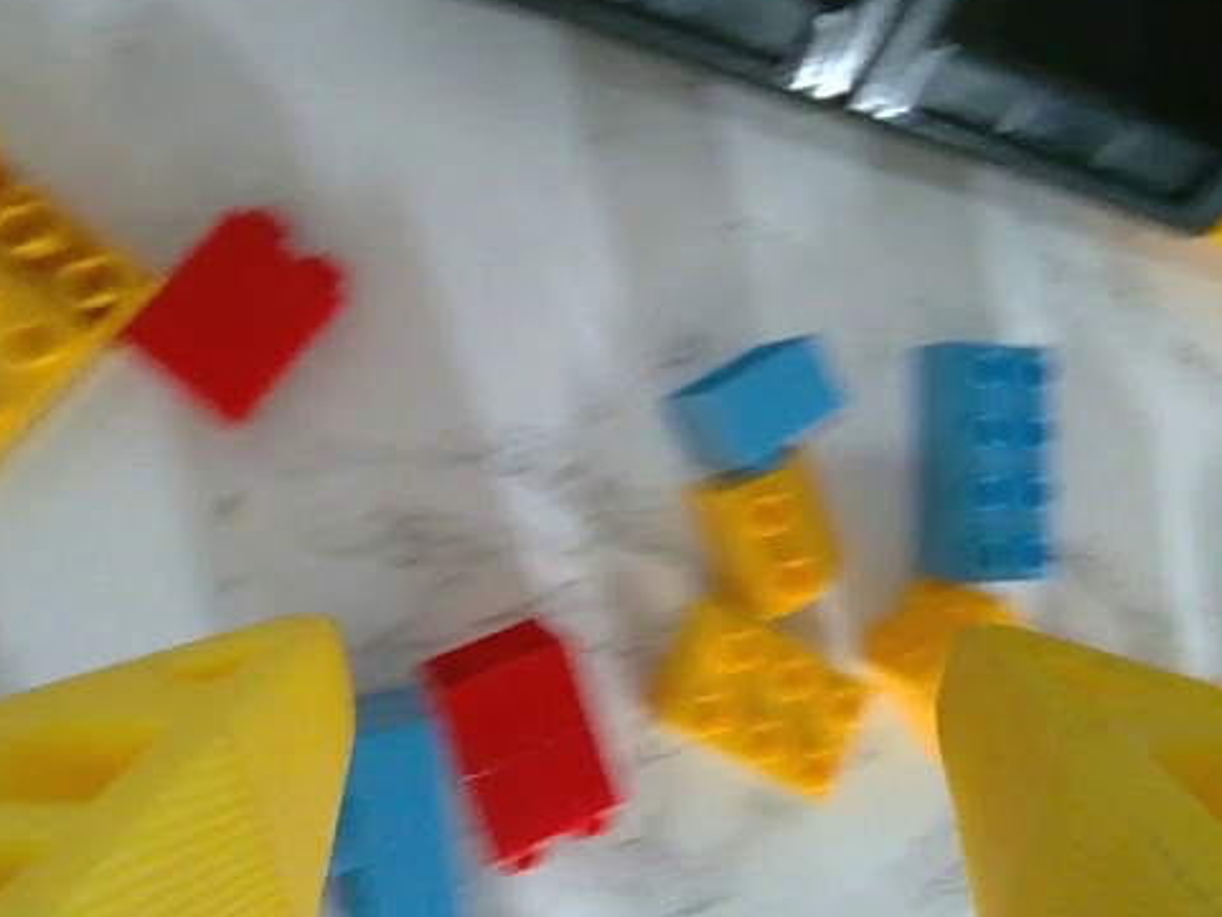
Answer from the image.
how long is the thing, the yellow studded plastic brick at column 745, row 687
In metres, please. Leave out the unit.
0.048
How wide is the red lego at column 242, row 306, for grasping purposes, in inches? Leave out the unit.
1.2
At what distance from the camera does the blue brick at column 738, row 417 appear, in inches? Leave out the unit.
9.0
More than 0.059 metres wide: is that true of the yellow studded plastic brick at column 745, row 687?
No.
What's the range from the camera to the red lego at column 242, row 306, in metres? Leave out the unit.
0.212
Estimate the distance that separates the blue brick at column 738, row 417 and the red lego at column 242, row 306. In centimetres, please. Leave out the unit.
11.1
